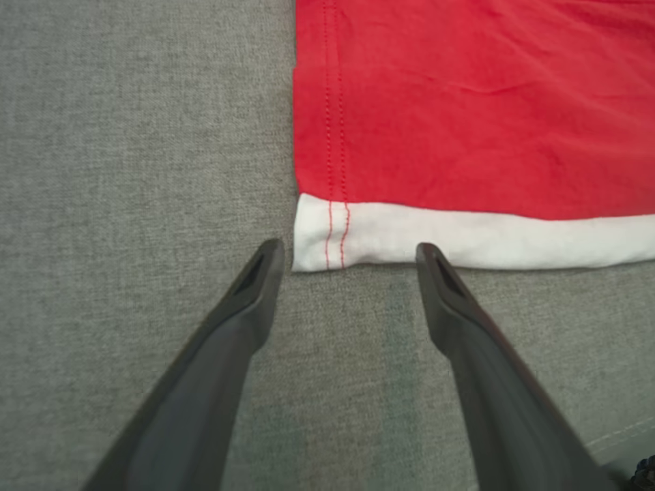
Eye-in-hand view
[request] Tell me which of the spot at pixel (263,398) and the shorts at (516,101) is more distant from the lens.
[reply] the shorts at (516,101)
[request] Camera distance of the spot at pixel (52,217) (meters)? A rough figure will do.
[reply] 0.10 meters
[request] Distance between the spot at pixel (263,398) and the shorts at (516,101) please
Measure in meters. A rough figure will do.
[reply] 0.14 meters
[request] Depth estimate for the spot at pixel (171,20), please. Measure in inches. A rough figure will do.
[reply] 5 inches
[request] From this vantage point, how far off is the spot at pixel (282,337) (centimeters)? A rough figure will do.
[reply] 10 centimeters
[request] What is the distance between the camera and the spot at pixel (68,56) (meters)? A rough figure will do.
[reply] 0.11 meters
